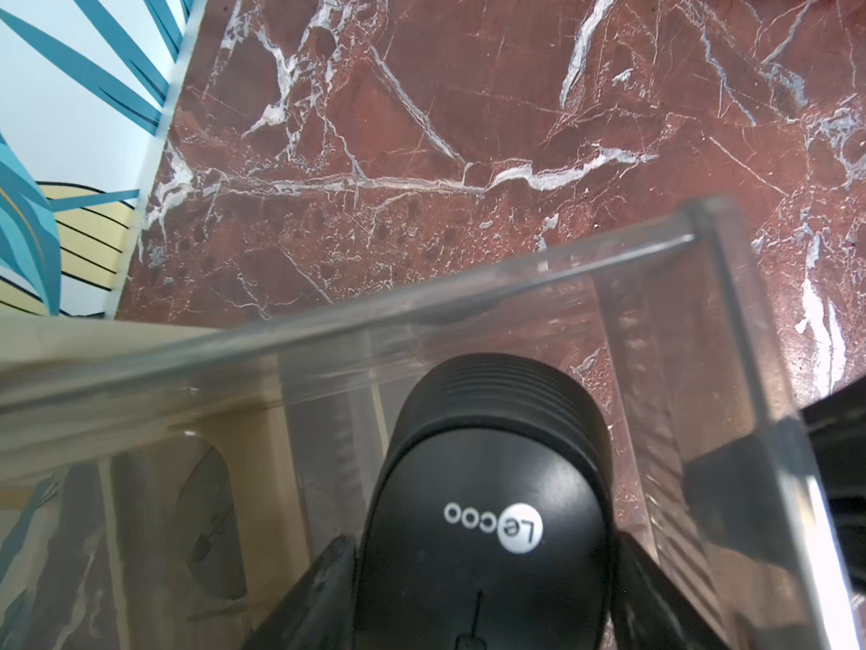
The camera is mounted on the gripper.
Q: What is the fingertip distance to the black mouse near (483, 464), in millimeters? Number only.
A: 26
